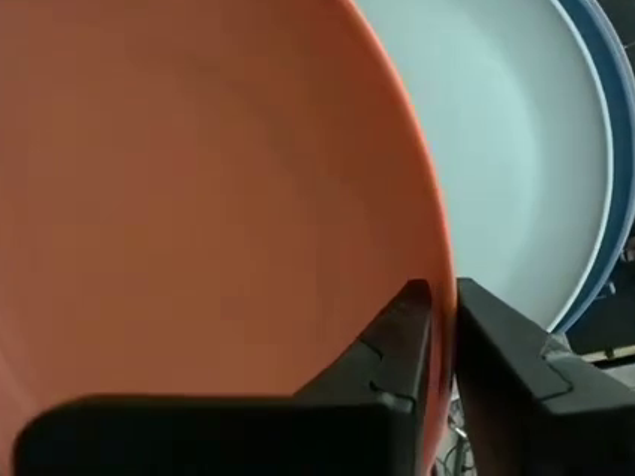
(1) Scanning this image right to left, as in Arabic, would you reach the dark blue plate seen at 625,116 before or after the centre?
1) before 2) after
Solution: 1
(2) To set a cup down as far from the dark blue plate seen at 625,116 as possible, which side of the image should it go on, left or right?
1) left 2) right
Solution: 1
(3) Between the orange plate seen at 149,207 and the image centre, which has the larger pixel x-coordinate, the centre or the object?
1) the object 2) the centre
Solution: 2
